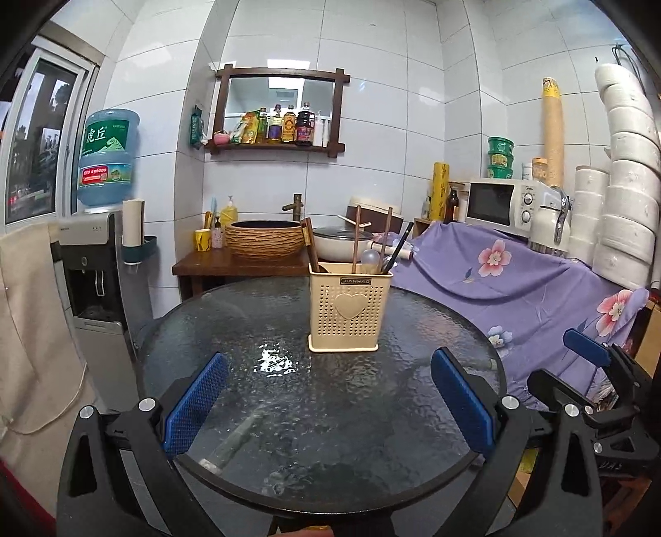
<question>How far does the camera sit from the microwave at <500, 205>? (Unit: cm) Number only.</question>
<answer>91.8</answer>
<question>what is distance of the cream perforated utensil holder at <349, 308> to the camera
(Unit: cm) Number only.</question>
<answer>43.6</answer>
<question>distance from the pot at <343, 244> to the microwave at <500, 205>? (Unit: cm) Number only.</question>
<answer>74.4</answer>
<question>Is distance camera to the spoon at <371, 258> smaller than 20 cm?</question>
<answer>Nope.</answer>
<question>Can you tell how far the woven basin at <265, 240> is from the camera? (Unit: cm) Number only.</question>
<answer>98.0</answer>
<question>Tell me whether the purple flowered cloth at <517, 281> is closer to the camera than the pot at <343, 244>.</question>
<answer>Yep.</answer>
